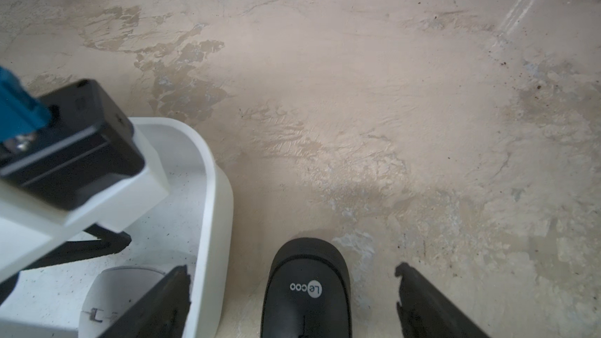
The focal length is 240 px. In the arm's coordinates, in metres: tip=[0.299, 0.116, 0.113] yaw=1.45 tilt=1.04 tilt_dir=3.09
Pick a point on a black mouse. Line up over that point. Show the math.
Black mouse: at (305, 330)
Spot straight below the gripper: (307, 293)
Error right in the picture ≈ -0.002 m
Error up in the picture ≈ -0.018 m
Picture right, in the arm's axes = (cos(yaw), sin(yaw)) = (cos(1.45), sin(1.45)) = (0.121, 0.993)
Picture up, in the arm's axes = (-sin(yaw), cos(yaw)) = (-0.993, 0.121)
Move = error right × picture right + error up × picture up = -0.002 × (0.121, 0.993) + (-0.018) × (-0.993, 0.121) = (0.018, -0.004) m
Target = tip + move = (0.299, 0.116) + (0.018, -0.004) = (0.317, 0.112) m
Length of the move = √(0.018² + (-0.004)²) = 0.018 m
Lined up before moving (within 0.02 m)? 0.018 < 0.02, so yes
